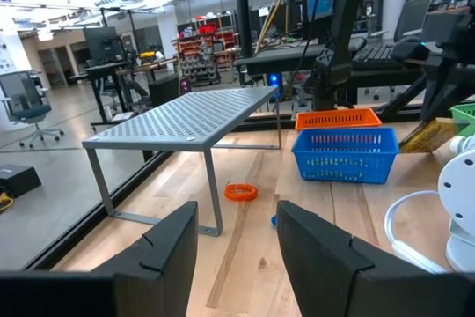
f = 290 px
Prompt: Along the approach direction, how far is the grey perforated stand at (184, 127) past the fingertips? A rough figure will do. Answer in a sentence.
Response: The grey perforated stand is 305 millimeters ahead.

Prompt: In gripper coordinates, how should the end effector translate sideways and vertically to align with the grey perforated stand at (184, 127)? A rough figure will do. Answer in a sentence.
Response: Move the gripper 52 millimeters left and 39 millimeters down.

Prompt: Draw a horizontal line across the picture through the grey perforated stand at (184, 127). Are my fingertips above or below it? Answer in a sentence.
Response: The fingertips appear below the grey perforated stand at (184, 127) in the picture.

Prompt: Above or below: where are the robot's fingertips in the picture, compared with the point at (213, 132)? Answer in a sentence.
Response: The robot's fingertips appear below the point at (213, 132) in the picture.

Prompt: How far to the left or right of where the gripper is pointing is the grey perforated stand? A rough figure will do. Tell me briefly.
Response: 52 millimeters left, roughly.

